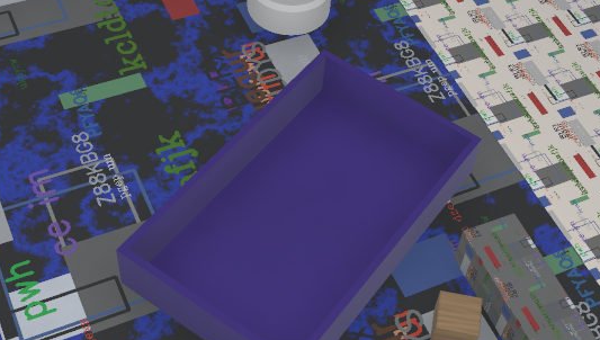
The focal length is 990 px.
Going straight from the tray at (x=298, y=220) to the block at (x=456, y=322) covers 14.8cm.
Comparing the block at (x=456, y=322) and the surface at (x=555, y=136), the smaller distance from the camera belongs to the block at (x=456, y=322).
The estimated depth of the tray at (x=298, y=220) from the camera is 74.8cm.
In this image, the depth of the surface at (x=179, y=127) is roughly 80.0cm.
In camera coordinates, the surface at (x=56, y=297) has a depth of 70.1cm.
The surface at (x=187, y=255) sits 72.4cm from the camera.
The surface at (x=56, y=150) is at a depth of 78.0cm.
